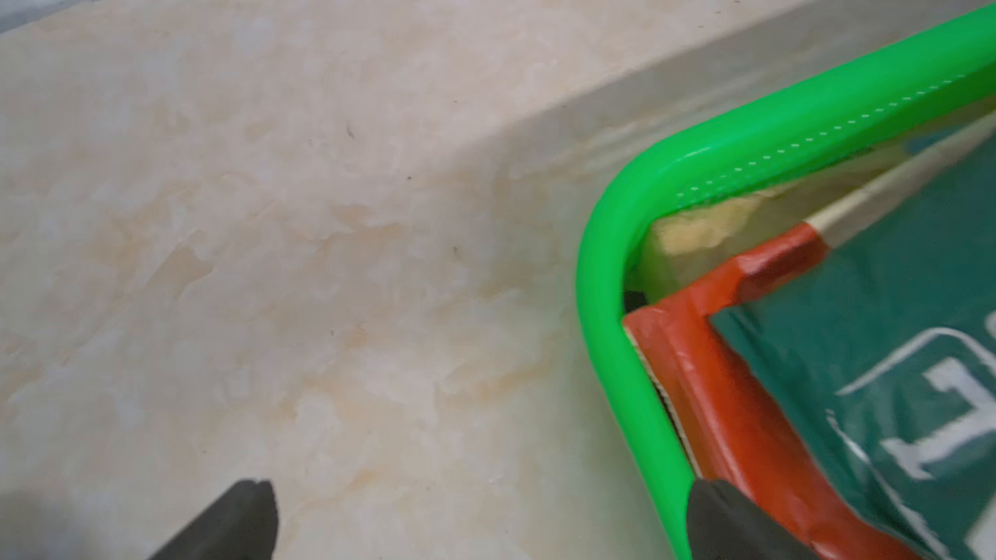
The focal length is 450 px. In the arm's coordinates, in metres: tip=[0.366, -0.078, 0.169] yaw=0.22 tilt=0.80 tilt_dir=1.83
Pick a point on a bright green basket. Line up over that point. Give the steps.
Bright green basket: pixel (848, 108)
Where the gripper would land: (476, 434)
Offset right in the picture ≈ 0.159 m
Offset up in the picture ≈ 0.125 m
Picture right, in the arm's axes = (cos(yaw), sin(yaw)) = (cos(0.22), sin(0.22)) = (0.976, 0.218)
Picture up, in the arm's axes = (-sin(yaw), cos(yaw)) = (-0.218, 0.976)
Move = offset right · picture right + offset up · picture up = 0.159 · (0.976, 0.218) + 0.125 · (-0.218, 0.976) = (0.128, 0.157) m
Target = tip + move = (0.366, -0.078) + (0.128, 0.157) = (0.494, 0.079) m
Length of the move = √(0.128² + 0.157²) = 0.203 m
Lined up already (within 0.02 m)? 0.203 ≥ 0.02, so no
